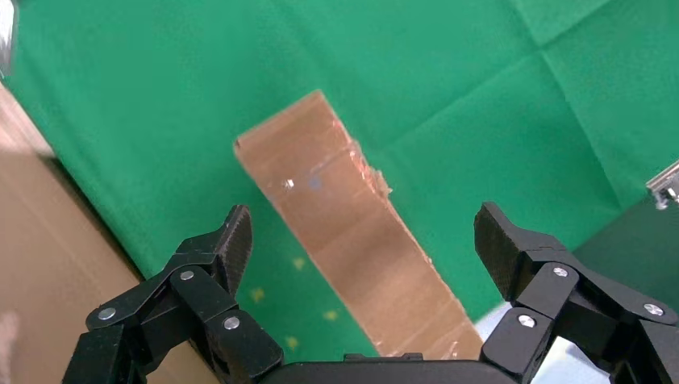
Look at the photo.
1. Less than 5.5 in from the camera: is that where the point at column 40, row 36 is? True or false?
False.
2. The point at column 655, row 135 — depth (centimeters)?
47.4 cm.
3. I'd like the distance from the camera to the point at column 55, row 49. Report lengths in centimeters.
32.6 cm.
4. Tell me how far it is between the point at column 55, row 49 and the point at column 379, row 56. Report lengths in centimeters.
31.8 cm.
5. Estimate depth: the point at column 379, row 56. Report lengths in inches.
15.6 in.
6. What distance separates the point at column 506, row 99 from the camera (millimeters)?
437 mm.
